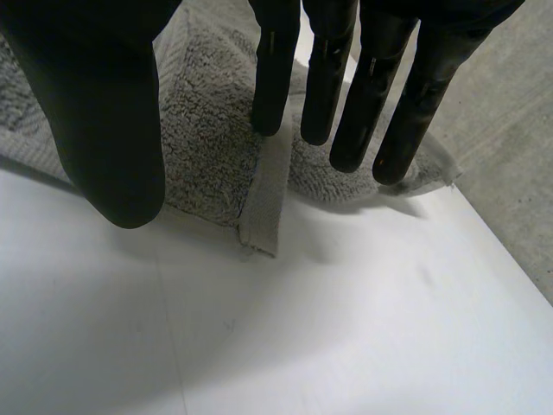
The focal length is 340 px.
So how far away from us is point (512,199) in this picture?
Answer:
I'd say 504 mm.
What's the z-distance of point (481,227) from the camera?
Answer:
487 mm from the camera.
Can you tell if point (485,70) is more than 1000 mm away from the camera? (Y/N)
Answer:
N.
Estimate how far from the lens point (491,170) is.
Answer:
About 529 mm.
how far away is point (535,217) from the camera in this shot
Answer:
It's 481 mm away.
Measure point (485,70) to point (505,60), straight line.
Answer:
The distance is about 29 mm.
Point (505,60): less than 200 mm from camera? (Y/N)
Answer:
N.
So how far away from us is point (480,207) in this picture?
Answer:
Looks like 534 mm.
